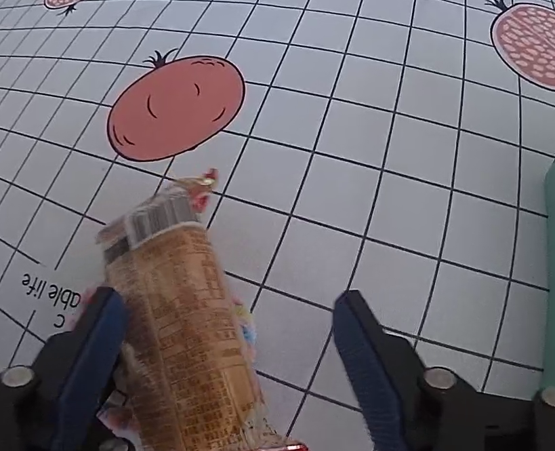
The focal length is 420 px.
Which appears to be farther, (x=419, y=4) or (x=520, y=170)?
(x=419, y=4)

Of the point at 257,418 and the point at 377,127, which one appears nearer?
the point at 257,418

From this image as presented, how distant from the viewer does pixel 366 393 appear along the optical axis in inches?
3.61

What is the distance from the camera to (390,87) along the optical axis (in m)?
0.176

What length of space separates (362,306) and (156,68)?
16.6cm

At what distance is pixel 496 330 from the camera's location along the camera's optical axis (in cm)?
13.0

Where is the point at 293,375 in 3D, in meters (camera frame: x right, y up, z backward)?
(0.006, -0.051, -0.136)

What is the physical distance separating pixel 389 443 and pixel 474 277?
0.084m

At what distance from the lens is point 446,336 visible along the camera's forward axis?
5.25 inches

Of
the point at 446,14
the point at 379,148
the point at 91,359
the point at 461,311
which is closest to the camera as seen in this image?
the point at 91,359

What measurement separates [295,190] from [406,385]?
0.098 metres

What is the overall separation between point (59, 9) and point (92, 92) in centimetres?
11.6

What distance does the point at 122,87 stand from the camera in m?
0.202

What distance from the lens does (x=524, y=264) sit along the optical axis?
13.7 cm

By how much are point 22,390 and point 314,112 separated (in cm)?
15.3

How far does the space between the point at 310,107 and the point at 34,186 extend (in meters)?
0.141

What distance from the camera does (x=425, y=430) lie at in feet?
0.232

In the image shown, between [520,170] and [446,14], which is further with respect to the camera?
[446,14]

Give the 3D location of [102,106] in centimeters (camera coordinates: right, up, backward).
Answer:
(-9.1, 6.2, -19.9)

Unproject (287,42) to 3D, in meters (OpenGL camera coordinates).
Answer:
(0.007, 0.091, -0.196)

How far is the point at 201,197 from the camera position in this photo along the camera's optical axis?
0.552ft

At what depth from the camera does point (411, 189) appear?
15.6 cm

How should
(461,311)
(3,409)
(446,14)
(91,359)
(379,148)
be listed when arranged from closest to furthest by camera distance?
(3,409)
(91,359)
(461,311)
(379,148)
(446,14)
